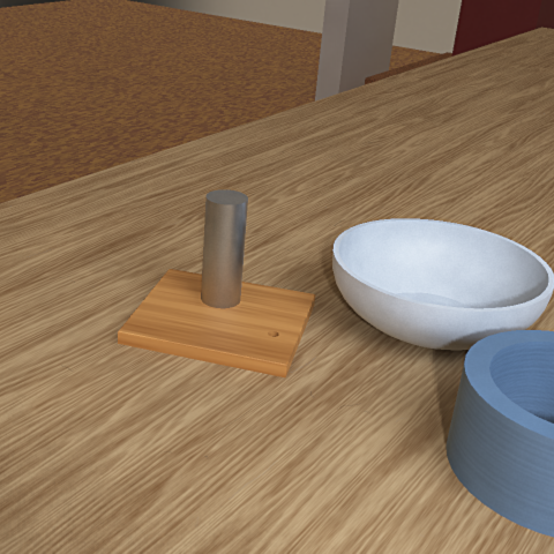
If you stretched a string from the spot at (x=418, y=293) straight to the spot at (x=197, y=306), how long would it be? about 154 millimeters
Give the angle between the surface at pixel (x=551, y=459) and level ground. about 90 degrees
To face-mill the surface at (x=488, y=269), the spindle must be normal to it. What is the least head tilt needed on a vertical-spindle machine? about 59 degrees
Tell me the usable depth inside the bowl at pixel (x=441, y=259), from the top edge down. about 41 millimeters
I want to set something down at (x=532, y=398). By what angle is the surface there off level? about 90 degrees
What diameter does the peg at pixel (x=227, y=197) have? about 25 millimeters
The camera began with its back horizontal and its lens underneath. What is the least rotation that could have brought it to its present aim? about 64 degrees
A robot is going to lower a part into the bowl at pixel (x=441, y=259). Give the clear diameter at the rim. about 125 millimeters
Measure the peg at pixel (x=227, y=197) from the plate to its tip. about 68 millimeters
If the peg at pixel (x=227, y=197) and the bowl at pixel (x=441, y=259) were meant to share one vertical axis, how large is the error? about 133 millimeters
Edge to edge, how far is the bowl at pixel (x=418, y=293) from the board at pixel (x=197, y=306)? about 18 millimeters
